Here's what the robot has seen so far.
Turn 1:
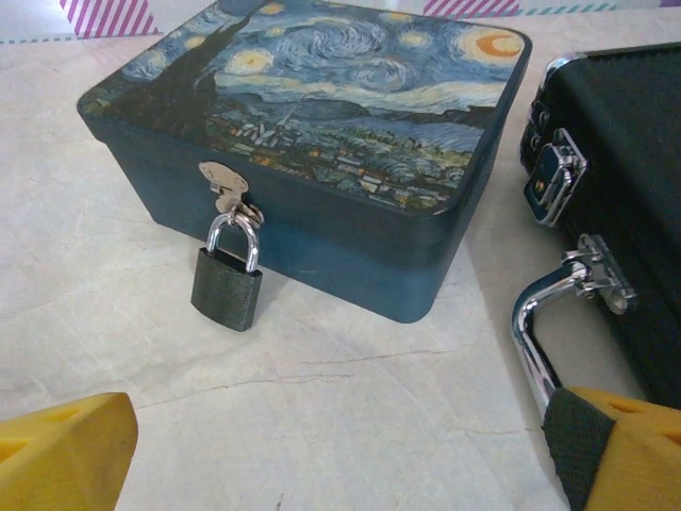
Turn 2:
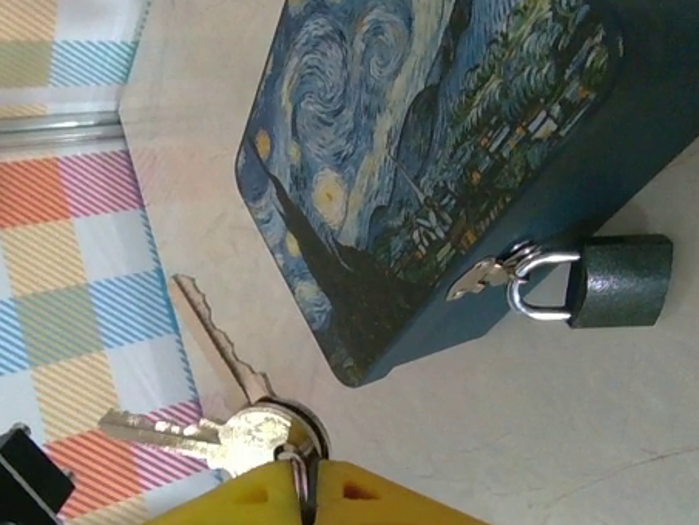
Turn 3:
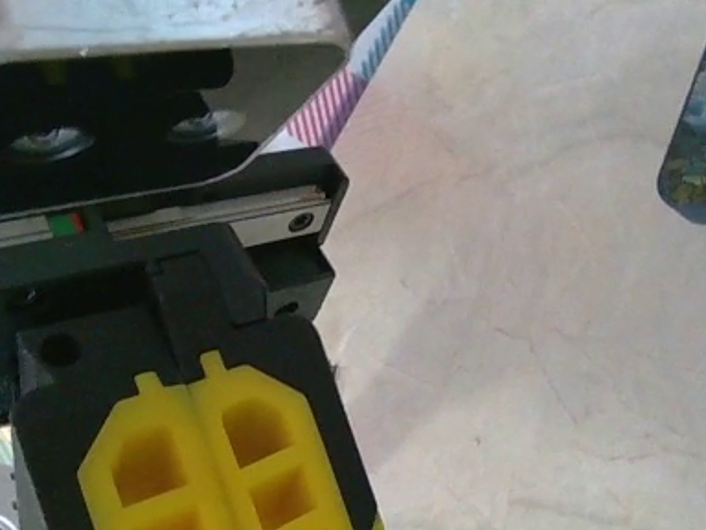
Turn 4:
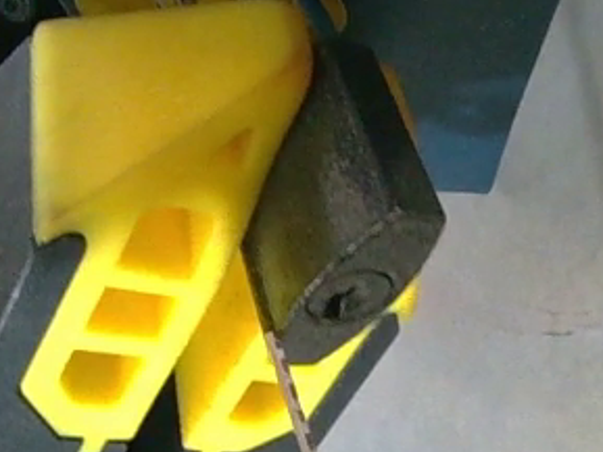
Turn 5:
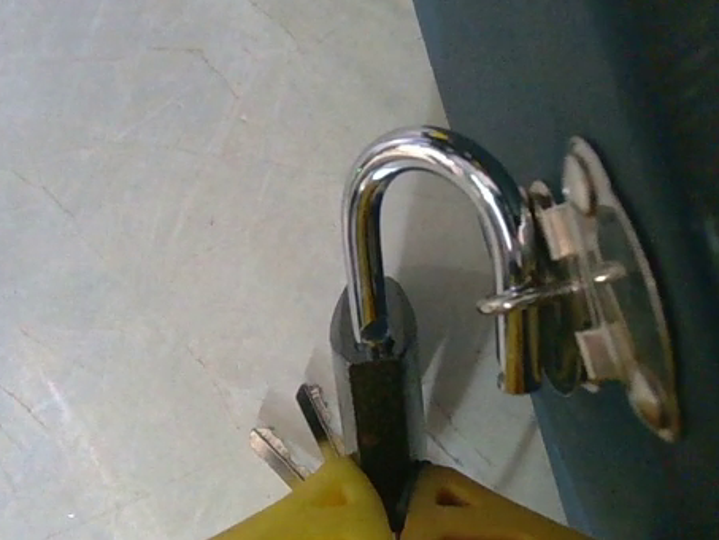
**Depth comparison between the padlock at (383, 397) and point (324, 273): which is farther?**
point (324, 273)

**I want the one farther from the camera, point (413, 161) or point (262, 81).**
point (262, 81)

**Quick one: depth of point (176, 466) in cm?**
12.3 centimetres

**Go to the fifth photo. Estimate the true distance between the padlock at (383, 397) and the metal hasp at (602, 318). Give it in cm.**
3.8 centimetres

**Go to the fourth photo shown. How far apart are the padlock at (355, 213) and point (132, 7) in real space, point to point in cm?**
5.0 centimetres

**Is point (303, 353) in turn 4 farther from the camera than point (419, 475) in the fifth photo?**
yes

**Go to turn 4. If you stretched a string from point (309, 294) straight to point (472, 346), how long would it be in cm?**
11.1 centimetres

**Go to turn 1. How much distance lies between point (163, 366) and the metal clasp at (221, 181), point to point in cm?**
8.7 centimetres

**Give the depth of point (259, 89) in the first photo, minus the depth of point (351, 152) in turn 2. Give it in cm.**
-3.9 centimetres

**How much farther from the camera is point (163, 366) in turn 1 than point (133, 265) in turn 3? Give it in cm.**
6.9 centimetres

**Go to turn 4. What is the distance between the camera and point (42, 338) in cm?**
10.5 centimetres

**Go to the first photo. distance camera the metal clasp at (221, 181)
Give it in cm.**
16.5 centimetres

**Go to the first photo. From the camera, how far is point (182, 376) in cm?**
18.2 centimetres

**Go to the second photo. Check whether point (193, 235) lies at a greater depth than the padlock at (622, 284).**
yes

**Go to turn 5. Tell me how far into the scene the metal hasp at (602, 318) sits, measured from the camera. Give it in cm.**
6.2 centimetres

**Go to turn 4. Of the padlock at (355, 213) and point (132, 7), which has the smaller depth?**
the padlock at (355, 213)

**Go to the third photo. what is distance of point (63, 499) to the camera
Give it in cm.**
9.7 centimetres

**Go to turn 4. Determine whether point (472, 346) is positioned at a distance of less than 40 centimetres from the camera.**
yes

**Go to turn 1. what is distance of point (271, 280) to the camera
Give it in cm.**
20.9 centimetres

